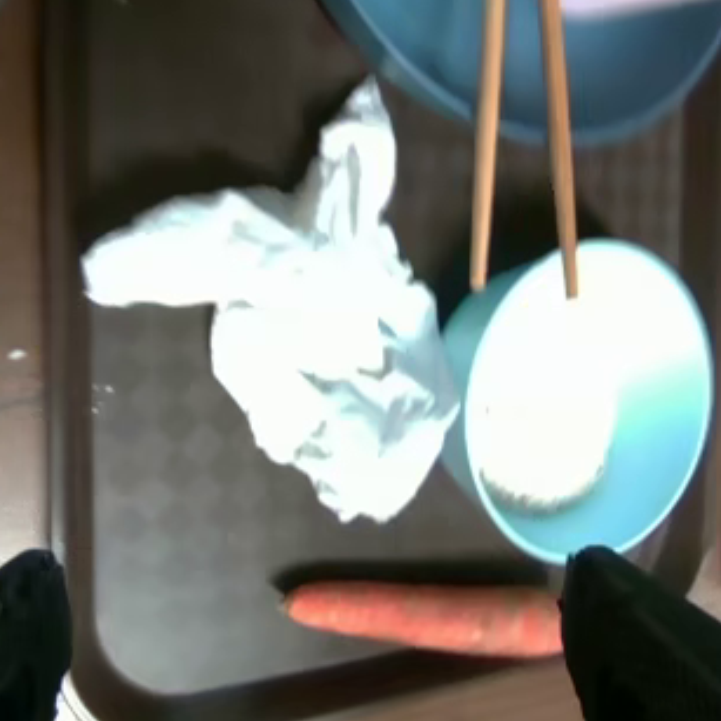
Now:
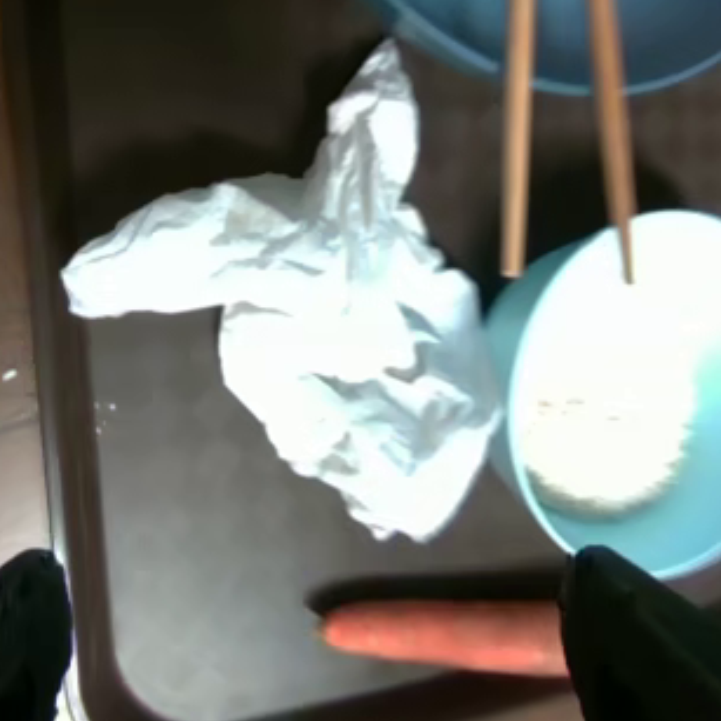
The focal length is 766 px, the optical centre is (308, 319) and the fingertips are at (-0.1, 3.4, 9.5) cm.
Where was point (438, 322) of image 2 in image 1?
[400, 332]
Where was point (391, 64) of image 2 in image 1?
[374, 99]
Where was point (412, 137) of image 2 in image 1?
[391, 163]
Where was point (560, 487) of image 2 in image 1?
[499, 484]
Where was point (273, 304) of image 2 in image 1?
[264, 302]
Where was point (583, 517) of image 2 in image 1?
[518, 513]
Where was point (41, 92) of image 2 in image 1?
[66, 100]
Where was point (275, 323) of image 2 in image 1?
[265, 319]
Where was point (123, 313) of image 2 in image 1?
[129, 304]
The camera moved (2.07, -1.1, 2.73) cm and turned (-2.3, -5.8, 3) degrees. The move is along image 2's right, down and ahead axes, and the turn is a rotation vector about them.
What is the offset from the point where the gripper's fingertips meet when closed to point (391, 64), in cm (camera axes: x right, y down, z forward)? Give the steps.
Same point in image 1: (374, 99)
Lens distortion: small
With the camera's turn undone = (374, 99) rotated by (2.3, 5.8, -3) degrees = (442, 57)
Shift in x = 442 - 391 = 51 px
Pixels from centre = 442 - 308 = 134 px
Depth = (focal length * move right - pixels from centre * move ahead) / shift = (766 * 2.07 - 134 * 2.73) / 51 = (1585.62 - 365.82) / 51 = 1219.8 / 51 = 23.9 cm
Right of the camera = (x - centre x) * depth / focal length = (391 - 308) * 23.9 / 766 = 2.6 cm
Down from the camera = (y - centre y) * depth / focal length = (64 - 319) * 23.9 / 766 = -8.0 cm
Offset = (right, down, depth) - fingertips = (2.6, -8.0, 23.9) - (-0.1, 3.4, 9.5) = (2.7, -11.4, 14.4) cm
Between the fingers? no
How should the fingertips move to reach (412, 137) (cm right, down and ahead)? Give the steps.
Same point in image 1: (391, 163)
Lens distortion: small
With the camera's turn undone = (391, 163) rotated by (2.3, 5.8, -3) degrees = (462, 122)
Shift in x = 462 - 412 = 50 px
Pixels from centre = 462 - 308 = 154 px
Depth = (focal length * move right - pixels from centre * move ahead) / shift = (766 * 2.07 - 154 * 2.73) / 50 = (1585.62 - 420.42) / 50 = 1165.2 / 50 = 23.3 cm
Right of the camera = (x - centre x) * depth / focal length = (412 - 308) * 23.3 / 766 = 3.2 cm
Down from the camera = (y - centre y) * depth / focal length = (137 - 319) * 23.3 / 766 = -5.5 cm
Offset = (right, down, depth) - fingertips = (3.2, -5.5, 23.3) - (-0.1, 3.4, 9.5) = (3.3, -8.9, 13.8) cm
Between the fingers? no
